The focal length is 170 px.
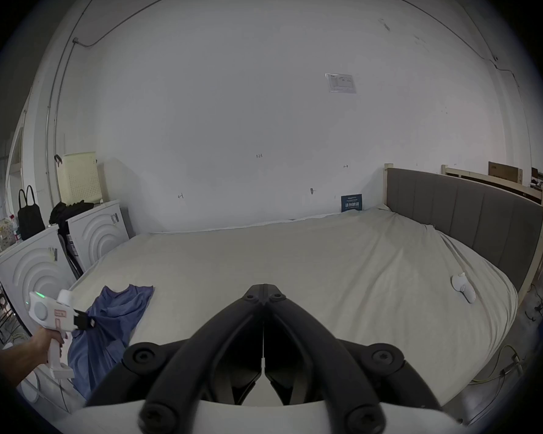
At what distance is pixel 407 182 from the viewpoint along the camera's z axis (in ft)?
2.794

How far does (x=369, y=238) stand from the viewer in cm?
75.0

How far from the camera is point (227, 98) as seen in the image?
3.314ft

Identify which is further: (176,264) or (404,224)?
(404,224)

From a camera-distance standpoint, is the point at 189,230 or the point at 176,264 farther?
the point at 189,230

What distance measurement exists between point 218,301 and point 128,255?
780 mm

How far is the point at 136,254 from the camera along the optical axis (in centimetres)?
82.5

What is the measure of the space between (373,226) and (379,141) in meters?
0.731

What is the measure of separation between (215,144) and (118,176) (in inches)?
40.35

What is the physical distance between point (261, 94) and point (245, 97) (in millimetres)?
117

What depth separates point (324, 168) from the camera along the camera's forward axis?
1166mm

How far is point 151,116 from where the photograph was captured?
1.014 m

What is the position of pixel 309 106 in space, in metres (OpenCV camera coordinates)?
(0.276, -0.767, 1.039)

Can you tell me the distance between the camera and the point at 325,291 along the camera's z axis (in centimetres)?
50.0

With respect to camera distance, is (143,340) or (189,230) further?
(189,230)

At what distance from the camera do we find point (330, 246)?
2.464ft

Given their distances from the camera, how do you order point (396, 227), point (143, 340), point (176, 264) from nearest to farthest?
1. point (143, 340)
2. point (176, 264)
3. point (396, 227)

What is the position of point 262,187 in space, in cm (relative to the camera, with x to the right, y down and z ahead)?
(-6.5, -20.6, 119.9)

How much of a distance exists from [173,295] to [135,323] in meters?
0.176

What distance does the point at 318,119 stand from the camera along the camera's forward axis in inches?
41.93

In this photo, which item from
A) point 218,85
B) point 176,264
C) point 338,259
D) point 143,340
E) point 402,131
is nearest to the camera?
point 143,340

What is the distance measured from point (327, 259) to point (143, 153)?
1516 millimetres

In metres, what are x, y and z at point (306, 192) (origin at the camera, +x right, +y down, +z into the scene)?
(0.248, -0.172, 1.214)
